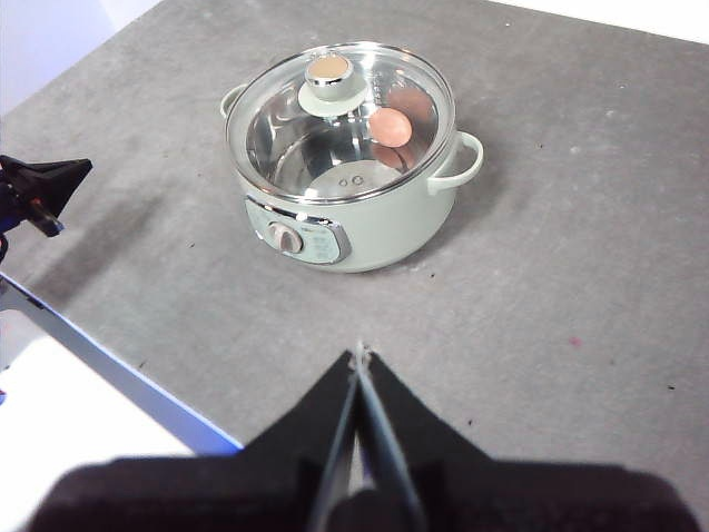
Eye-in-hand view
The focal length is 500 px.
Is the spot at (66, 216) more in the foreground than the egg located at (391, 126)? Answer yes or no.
No.

